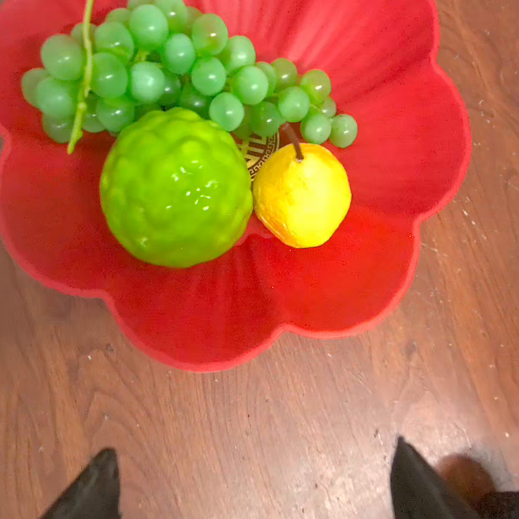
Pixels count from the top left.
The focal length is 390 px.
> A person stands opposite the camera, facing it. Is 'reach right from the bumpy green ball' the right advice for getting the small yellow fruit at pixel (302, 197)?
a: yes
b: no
b
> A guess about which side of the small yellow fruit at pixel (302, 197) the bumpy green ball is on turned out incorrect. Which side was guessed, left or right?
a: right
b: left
a
